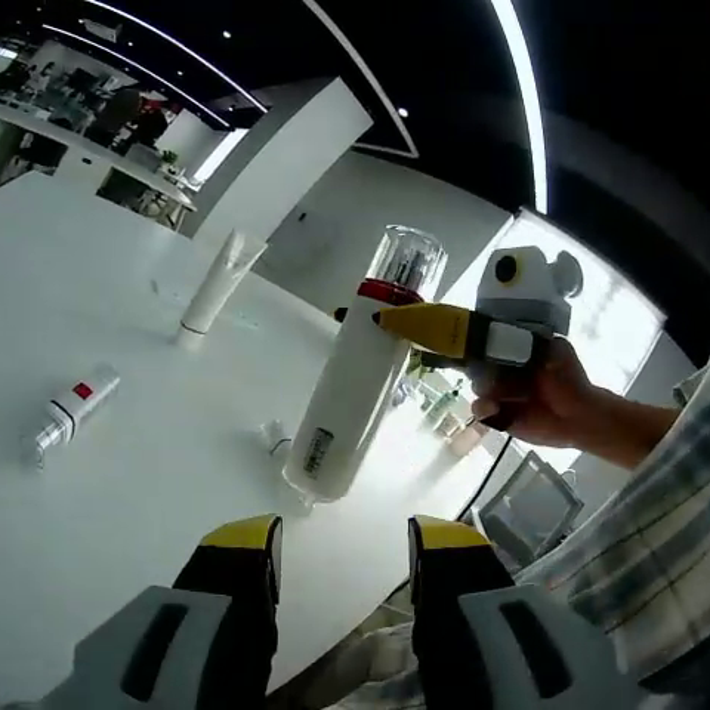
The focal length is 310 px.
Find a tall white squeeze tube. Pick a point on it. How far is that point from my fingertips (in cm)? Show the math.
Where the fingertips would meet: at (334, 494), depth ≈ 12.4 cm
Tall white squeeze tube: at (364, 369), depth ≈ 16.2 cm
Forward = object depth - fingertip depth = 16.2 - 12.4 = 3.8 cm
Right of the fingertips ≈ 1.5 cm
Down from the fingertips ≈ -5.3 cm
Total distance = √(forward² + right² + down²) = √(3.8² + 1.5² + (-5.3)²) = 6.7 cm
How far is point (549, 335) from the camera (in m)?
0.18
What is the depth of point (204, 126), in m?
4.08
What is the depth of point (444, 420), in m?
1.26
